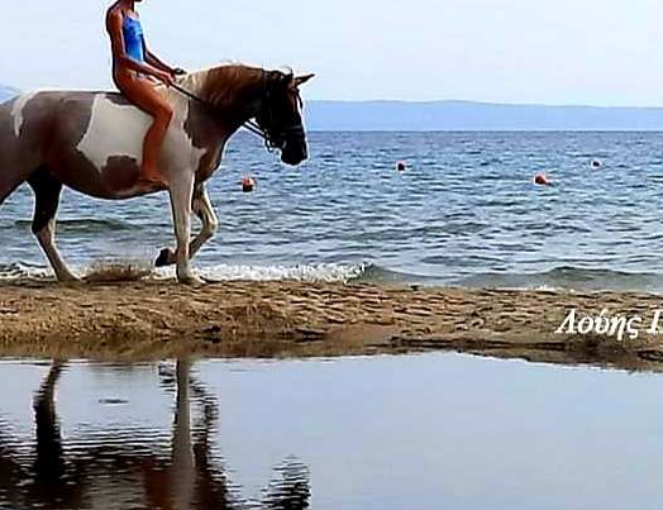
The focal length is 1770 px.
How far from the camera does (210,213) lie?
13696mm

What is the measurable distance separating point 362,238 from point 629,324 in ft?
41.6

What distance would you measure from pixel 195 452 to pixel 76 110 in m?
5.84

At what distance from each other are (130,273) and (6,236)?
33.2 feet

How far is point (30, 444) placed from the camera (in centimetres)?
792

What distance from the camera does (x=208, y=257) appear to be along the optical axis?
20.6 m

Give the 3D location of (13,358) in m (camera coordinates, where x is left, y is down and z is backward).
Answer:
(1.91, 0.62, -10.59)

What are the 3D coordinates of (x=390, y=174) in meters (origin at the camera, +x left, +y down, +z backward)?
(-1.75, -2.41, -52.78)

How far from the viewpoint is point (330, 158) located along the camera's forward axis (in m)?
71.6

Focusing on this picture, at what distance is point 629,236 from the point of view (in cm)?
2549

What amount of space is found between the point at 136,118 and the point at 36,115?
2.66 feet

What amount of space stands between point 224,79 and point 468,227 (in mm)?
13684

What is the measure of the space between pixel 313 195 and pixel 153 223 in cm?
912

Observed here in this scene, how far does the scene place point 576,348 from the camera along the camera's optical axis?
1088cm

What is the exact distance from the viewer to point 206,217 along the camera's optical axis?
44.9 feet

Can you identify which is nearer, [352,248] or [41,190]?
[41,190]

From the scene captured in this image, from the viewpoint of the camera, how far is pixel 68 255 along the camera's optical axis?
21.9 metres

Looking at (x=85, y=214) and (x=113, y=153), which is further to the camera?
(x=85, y=214)

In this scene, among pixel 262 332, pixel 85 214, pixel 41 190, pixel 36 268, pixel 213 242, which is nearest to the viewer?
pixel 262 332

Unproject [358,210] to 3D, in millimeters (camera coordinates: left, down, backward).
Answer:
(-458, -746, -29865)

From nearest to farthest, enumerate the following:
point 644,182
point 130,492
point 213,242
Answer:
point 130,492 → point 213,242 → point 644,182

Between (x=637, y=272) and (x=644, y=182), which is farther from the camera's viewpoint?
(x=644, y=182)

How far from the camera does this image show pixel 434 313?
478 inches
